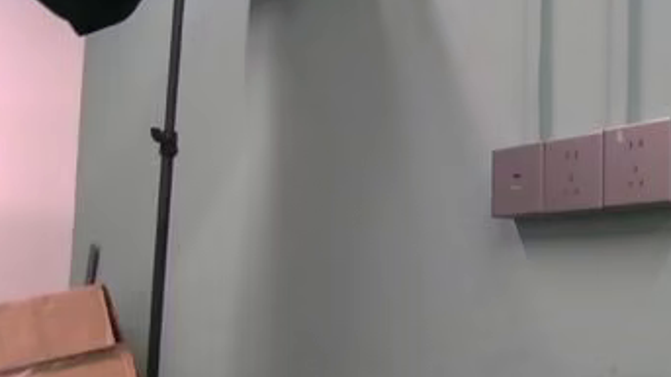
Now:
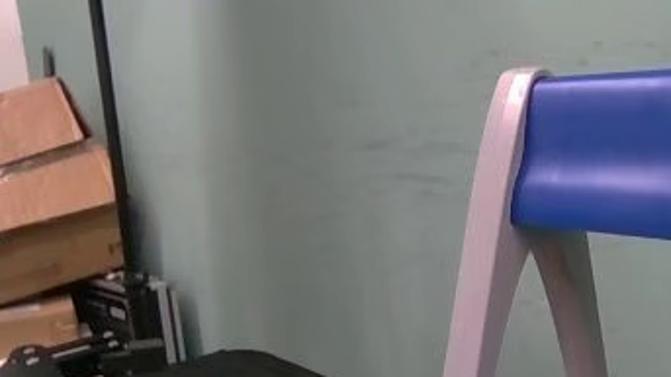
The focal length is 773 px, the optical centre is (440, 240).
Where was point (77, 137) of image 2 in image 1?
[109, 343]
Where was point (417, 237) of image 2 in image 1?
out of view
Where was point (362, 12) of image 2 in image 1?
[400, 290]
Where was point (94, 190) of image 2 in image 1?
out of view
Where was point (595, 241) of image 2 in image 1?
out of view
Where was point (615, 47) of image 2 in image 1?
[629, 376]
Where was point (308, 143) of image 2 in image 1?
out of view
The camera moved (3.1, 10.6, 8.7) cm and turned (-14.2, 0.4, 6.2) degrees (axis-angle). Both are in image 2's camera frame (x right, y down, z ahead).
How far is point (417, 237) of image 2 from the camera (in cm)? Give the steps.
In image 1: out of view, so can't triangulate
Depth by eye ≈ 104.6 cm
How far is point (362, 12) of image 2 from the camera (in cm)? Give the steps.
In image 1: (400, 290)
Lens distortion: small
Without the rotation = (400, 290) rotated by (14.2, -0.4, -6.2) degrees = (389, 102)
Shift in y = 102 − 12 = 90 px
Pixels from centre = 102 − 240 = -138 px
Depth = (focal length × move down − pixels from centre × move ahead) / shift = (773 × 10.6 − (-138) × 8.7) / 90 = (8193.8 − (-1200.6)) / 90 = 9394.4 / 90 = 104.4 cm
